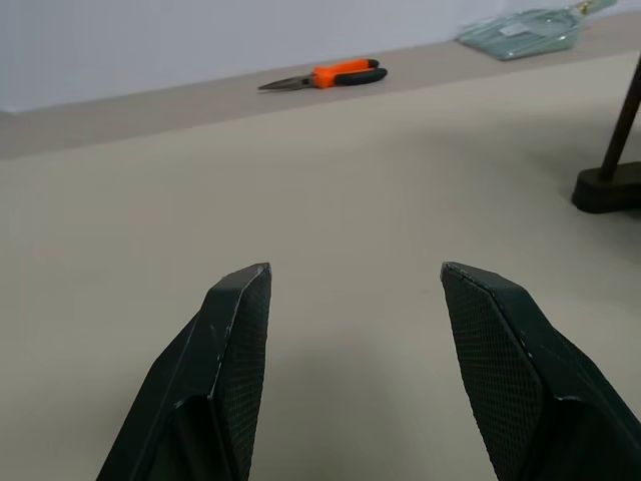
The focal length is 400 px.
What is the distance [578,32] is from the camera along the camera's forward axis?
0.526 metres

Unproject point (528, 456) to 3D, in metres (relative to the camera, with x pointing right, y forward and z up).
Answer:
(0.033, 0.063, -0.035)

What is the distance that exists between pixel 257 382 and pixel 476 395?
4.5cm

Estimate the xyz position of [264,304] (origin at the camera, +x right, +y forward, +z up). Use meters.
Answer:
(-0.013, 0.094, -0.015)

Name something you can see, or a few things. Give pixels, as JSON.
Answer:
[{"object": "clear packet", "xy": [521, 28]}]

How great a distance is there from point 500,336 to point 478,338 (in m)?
0.011

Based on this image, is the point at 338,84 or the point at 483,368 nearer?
the point at 483,368

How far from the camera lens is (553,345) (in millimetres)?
64

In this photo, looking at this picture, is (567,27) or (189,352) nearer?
(189,352)

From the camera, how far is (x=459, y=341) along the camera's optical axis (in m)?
0.095

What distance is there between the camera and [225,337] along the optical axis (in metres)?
0.066

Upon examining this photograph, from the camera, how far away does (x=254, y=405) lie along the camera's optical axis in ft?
0.254

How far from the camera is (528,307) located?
0.072m

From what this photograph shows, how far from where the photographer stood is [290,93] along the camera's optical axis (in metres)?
0.523

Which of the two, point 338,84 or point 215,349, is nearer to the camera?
point 215,349

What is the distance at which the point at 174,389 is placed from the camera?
5.9cm

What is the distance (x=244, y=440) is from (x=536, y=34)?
2.143 ft

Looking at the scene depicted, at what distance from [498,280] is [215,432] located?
0.202 ft
